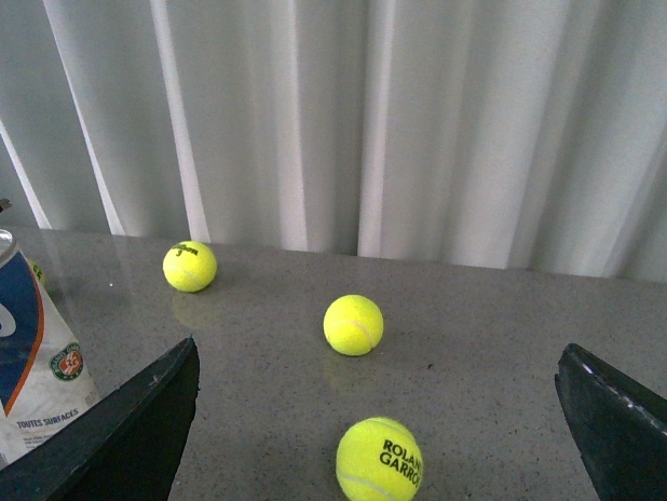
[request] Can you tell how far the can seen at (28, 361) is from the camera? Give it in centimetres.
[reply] 24.8 centimetres.
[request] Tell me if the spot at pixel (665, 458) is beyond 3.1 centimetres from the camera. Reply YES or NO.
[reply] YES.
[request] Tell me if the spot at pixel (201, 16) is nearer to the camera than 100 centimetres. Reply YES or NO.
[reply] YES.
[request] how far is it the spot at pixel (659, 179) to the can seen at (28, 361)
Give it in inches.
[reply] 28.9 inches.
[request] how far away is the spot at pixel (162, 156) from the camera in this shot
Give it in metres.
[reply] 0.679 metres.
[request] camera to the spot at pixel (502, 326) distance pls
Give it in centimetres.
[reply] 54.2 centimetres.
